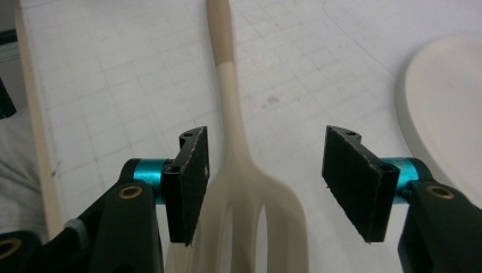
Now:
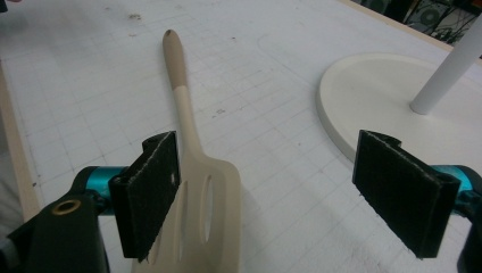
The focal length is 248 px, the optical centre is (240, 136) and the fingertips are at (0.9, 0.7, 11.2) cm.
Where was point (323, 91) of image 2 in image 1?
[409, 86]
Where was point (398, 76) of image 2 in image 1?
out of view
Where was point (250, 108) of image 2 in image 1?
[310, 99]
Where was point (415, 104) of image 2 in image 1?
out of view
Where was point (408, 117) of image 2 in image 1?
out of view
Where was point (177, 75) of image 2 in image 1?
[223, 47]
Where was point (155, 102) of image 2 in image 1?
[193, 80]
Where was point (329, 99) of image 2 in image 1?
[417, 98]
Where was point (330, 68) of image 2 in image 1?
[420, 52]
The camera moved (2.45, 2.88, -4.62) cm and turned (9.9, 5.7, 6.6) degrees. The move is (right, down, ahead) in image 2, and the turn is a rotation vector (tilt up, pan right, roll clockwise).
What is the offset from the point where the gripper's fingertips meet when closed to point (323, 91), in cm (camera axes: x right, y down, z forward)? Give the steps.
Match in image 1: (409, 86)
Lens distortion: small
With the camera's turn undone = (409, 86) rotated by (-9.9, -5.7, -6.6) degrees = (368, 115)
Disparity in x = 368 − 323 = 45 px
Pixels from centre = 368 − 240 = 128 px
Depth = (focal length × move right − pixels from centre × move ahead) / disparity = (248 × 2.45 − 128 × (-4.62)) / 45 = (607.6 − (-591.36)) / 45 = 1198.96 / 45 = 26.6 cm
Right of the camera = (x − centre x) × depth / focal length = (323 − 240) × 26.6 / 248 = 8.9 cm
Down from the camera = (y − centre y) × depth / focal length = (91 − 136) × 26.6 / 248 = -4.8 cm
Offset = (right, down, depth) − fingertips = (8.9, -4.8, 26.6) − (0.9, 0.7, 11.2) = (8.0, -5.5, 15.4) cm
Between the fingers? no
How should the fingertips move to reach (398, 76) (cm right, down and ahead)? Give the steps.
Match in image 1: out of view, so can't triangulate
Depth ≈ 28.4 cm
Right of the camera = (x − centre x) × depth / focal length = (398 − 240) × 28.4 / 248 = 18.1 cm
Down from the camera = (y − centre y) × depth / focal length = (76 − 136) × 28.4 / 248 = -6.9 cm
Offset = (right, down, depth) − fingertips = (18.1, -6.9, 28.4) − (0.9, 0.7, 11.2) = (17.2, -7.6, 17.2) cm
Between the fingers? no
